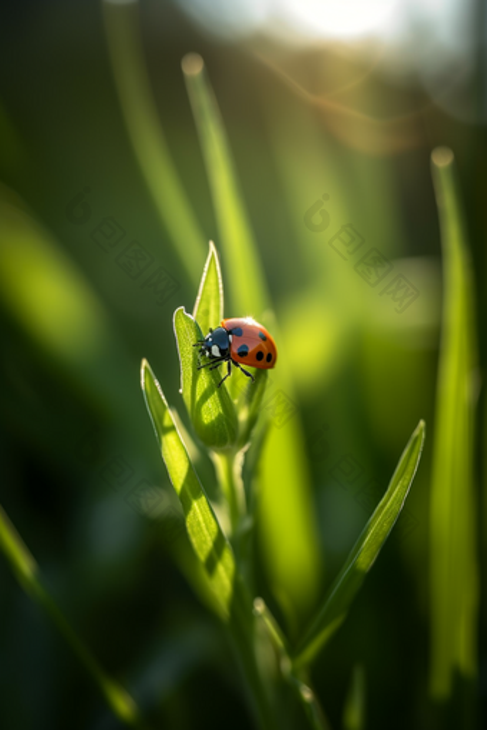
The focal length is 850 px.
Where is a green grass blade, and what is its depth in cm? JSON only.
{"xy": [255, 299], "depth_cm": 8.6}
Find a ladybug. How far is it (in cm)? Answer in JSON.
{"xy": [238, 347], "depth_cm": 7.6}
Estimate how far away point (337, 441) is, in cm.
9.5
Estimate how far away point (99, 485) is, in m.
0.095
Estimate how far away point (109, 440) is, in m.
0.098
